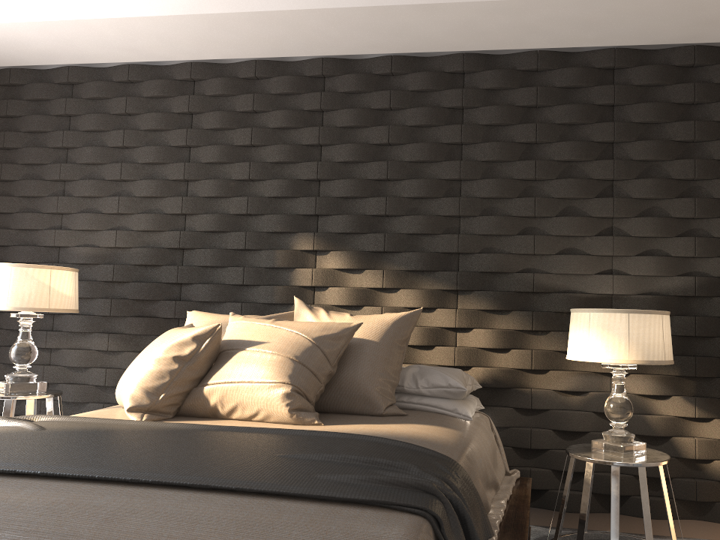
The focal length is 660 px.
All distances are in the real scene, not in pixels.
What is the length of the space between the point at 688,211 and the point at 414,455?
2.06 meters

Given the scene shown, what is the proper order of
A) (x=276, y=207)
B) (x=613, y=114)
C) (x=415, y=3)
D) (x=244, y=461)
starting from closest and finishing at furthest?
(x=244, y=461) → (x=415, y=3) → (x=613, y=114) → (x=276, y=207)

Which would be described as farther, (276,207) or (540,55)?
(276,207)

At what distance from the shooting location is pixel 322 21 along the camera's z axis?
10.9 feet

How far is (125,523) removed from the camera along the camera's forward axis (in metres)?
1.54

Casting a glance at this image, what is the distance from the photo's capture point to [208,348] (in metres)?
2.68

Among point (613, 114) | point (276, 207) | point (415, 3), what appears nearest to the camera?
point (415, 3)

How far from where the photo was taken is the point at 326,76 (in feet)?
12.4

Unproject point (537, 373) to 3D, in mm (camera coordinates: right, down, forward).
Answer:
(914, 538, 3337)

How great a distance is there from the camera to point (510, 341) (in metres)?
3.36

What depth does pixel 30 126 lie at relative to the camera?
422cm

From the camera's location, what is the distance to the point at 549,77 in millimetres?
3438

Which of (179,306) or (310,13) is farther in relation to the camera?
(179,306)

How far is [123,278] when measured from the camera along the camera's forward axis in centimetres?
398

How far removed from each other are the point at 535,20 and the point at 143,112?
233cm

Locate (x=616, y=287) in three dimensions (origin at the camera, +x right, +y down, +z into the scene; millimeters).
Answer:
(1299, 90, 3227)

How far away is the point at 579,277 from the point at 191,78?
249cm

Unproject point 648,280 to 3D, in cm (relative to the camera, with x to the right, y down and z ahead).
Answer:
(146, 5, 322)

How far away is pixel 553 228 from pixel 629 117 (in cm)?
70

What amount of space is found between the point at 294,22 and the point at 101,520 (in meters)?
2.57

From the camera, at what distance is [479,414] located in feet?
10.6

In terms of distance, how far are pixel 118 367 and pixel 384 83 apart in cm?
222
